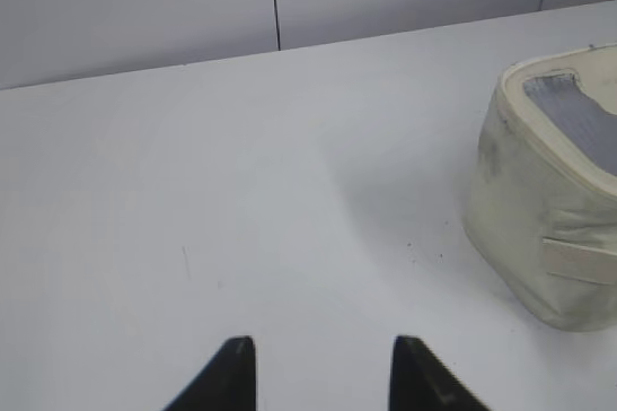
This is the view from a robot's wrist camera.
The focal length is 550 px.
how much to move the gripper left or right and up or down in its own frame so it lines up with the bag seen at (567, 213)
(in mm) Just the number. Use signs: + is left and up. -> [-156, -40]
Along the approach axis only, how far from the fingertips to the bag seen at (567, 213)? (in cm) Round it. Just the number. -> 23
